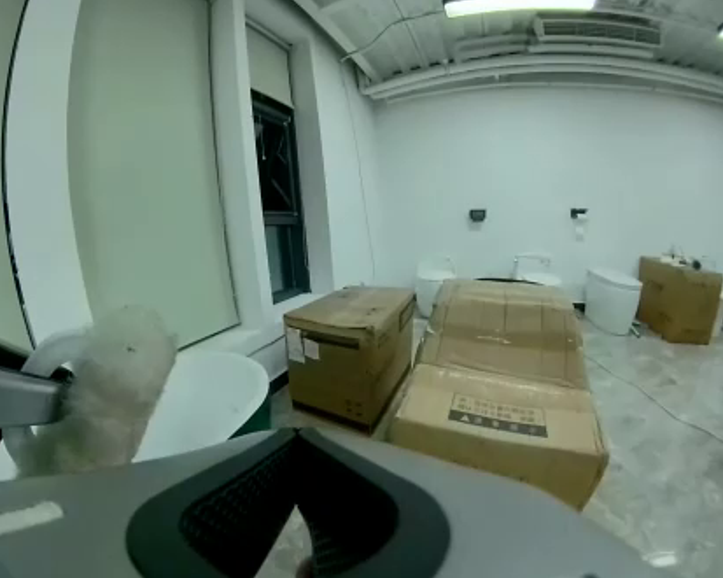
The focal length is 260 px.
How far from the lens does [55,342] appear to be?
0.090m

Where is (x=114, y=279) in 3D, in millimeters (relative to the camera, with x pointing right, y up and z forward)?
(-910, 48, 718)

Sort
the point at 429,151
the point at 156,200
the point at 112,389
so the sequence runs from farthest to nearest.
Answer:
the point at 429,151
the point at 156,200
the point at 112,389

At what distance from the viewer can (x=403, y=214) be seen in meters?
2.884

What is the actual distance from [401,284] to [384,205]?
2.932ft

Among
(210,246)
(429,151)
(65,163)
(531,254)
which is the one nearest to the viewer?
(65,163)

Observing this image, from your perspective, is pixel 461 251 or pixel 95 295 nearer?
pixel 95 295

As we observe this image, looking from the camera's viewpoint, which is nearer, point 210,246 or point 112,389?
point 112,389

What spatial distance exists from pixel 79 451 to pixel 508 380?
3.023 feet

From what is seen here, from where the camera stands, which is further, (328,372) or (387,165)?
(387,165)

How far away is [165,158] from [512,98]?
9.971 feet

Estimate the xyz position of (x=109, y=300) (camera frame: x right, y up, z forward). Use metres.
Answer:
(-0.923, -0.034, 0.700)

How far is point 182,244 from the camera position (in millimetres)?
999

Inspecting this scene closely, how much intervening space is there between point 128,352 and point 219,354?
0.855 metres

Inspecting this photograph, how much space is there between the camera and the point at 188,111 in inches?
37.29

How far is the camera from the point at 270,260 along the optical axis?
182.1cm

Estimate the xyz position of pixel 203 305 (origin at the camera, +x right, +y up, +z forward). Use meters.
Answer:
(-0.751, -0.077, 1.118)

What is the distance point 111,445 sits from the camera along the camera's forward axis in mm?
87

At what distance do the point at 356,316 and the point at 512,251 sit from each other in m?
2.190

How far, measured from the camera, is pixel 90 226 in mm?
619

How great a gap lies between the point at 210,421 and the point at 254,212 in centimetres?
95.5

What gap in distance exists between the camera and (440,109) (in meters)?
2.515

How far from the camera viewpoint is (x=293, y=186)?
6.150 ft
